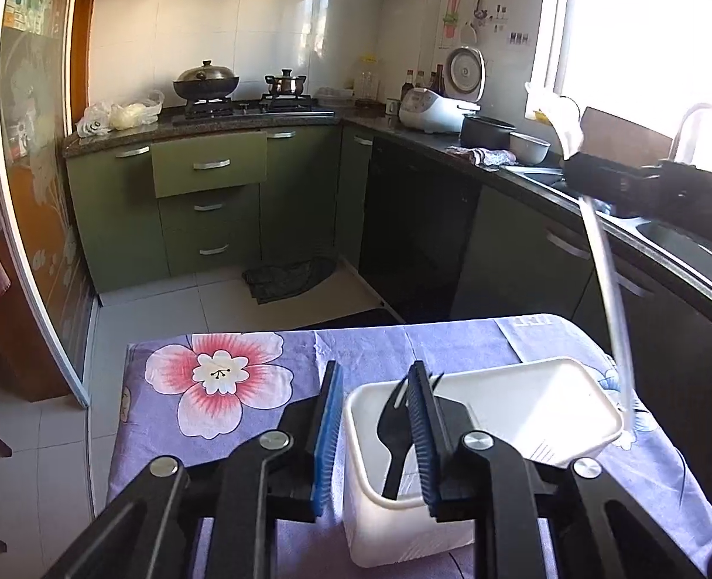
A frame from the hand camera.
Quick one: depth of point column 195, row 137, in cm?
120.3 centimetres.
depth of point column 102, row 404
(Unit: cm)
102.4 centimetres.
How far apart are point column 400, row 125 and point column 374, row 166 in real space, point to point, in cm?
25.5 centimetres.
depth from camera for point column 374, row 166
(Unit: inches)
54.8 inches.
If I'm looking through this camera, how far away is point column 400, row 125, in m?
1.449 metres.
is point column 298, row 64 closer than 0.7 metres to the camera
No.
